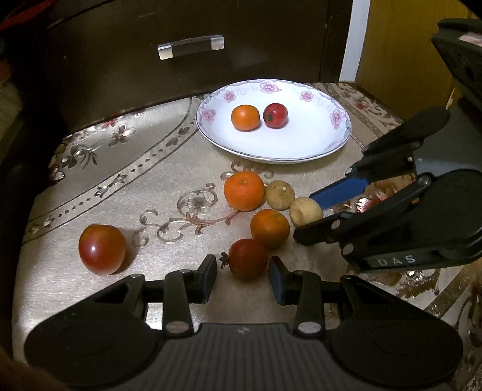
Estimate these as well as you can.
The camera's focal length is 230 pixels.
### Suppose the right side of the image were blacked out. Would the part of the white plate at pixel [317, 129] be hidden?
Yes.

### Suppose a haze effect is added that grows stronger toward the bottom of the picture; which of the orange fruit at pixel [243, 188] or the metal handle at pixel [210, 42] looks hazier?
The orange fruit.

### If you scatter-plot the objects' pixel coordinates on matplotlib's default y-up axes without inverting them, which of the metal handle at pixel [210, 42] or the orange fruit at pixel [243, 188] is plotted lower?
The metal handle.

